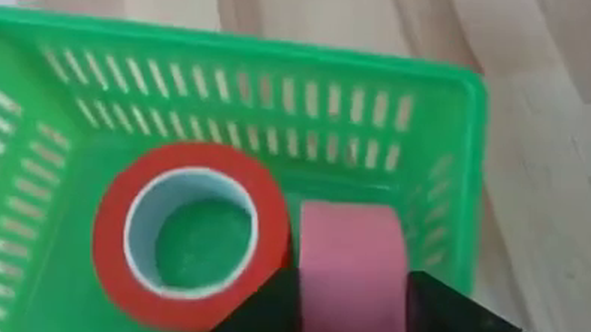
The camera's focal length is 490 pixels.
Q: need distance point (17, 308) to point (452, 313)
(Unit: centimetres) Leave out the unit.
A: 15.7
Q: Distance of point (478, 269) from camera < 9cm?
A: no
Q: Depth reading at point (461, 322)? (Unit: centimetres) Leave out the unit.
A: 7.6
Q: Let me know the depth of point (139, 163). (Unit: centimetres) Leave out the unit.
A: 16.1
